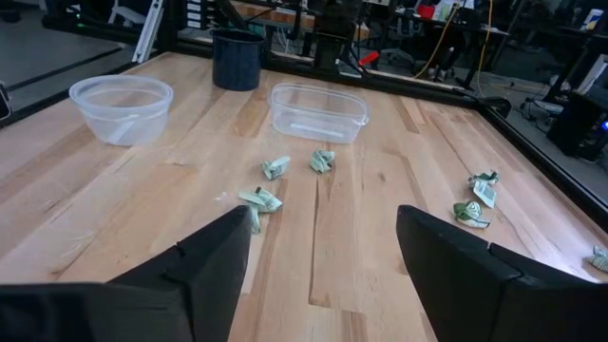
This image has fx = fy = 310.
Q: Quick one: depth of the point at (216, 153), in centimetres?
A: Depth: 38.0 centimetres.
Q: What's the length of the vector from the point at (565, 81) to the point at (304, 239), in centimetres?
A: Roughly 414.6 centimetres.
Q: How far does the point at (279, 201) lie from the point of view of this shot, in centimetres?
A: Close to 31.1 centimetres.
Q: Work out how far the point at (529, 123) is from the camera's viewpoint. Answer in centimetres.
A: 319.3 centimetres.
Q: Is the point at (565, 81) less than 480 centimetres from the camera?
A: Yes
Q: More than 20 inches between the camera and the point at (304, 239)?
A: No
